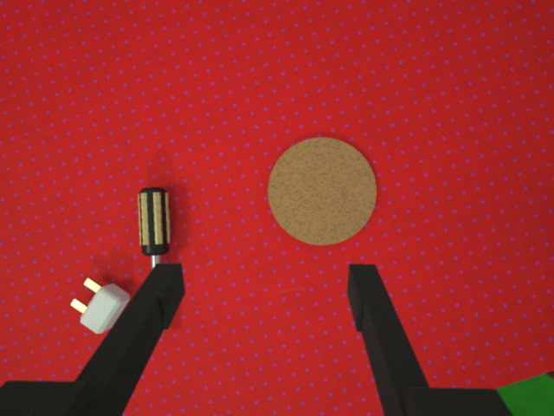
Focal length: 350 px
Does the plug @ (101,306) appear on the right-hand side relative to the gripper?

Nope.

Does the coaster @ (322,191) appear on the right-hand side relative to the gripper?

Yep.

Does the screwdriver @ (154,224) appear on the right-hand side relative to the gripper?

Nope.

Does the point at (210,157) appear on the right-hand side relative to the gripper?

Nope.

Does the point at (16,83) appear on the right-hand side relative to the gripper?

Nope.

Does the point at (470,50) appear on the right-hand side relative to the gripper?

Yep.

